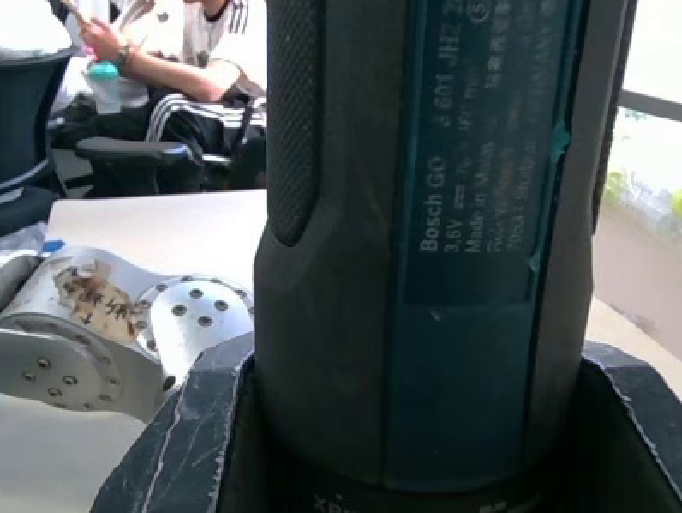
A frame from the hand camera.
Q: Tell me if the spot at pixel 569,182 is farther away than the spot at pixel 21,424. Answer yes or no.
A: no
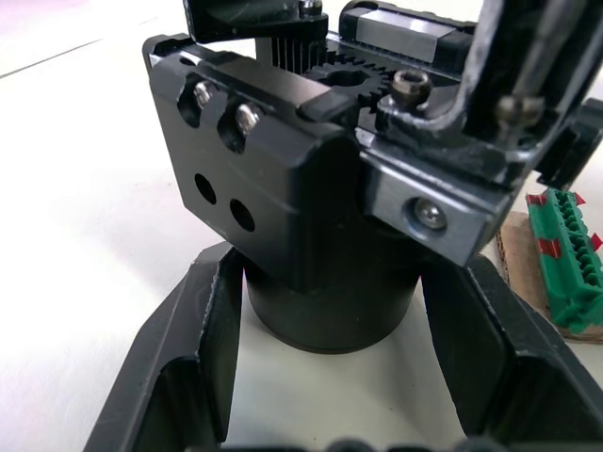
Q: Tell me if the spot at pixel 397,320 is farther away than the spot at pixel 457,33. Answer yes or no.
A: yes
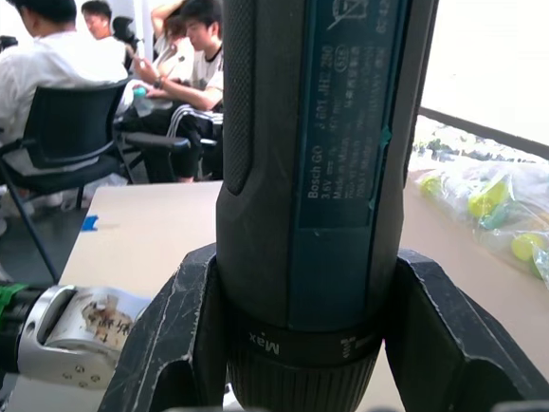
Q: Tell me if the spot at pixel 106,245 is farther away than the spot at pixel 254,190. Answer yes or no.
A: yes
